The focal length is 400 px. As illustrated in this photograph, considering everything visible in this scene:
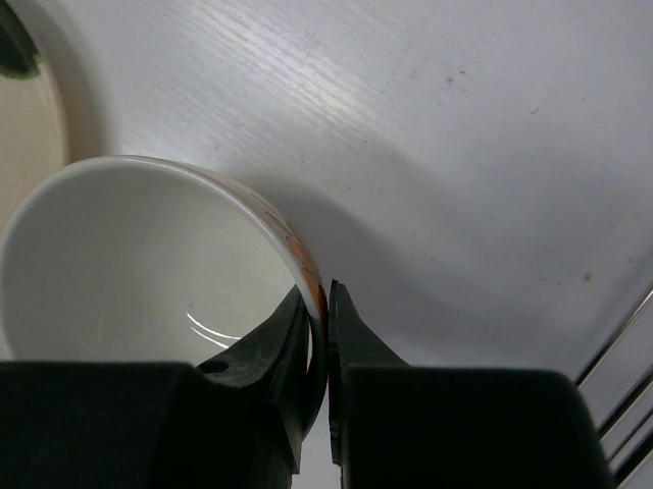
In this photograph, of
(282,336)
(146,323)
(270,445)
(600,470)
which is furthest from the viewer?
(146,323)

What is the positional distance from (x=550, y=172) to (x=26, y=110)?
0.237m

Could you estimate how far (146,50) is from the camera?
17.5 cm

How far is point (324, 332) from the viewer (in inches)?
4.50

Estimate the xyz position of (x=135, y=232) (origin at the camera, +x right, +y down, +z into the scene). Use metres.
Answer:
(-0.080, -0.004, 0.161)

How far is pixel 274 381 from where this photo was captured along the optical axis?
0.219ft

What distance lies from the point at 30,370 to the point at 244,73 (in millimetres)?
160

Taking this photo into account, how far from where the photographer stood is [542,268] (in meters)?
0.168

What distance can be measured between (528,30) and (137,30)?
0.529 ft

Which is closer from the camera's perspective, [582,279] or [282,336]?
[282,336]

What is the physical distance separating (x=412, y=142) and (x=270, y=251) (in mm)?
74

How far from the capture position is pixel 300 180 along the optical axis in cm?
17.7

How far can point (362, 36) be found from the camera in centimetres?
15.9

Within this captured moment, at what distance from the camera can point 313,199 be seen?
17.8 centimetres

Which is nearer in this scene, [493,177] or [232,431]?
[232,431]

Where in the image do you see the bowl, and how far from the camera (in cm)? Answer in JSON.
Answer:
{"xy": [133, 265], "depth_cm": 16.8}

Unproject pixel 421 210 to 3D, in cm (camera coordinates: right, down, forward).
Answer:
(3.7, -1.4, 17.1)

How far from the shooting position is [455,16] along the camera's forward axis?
15.2cm
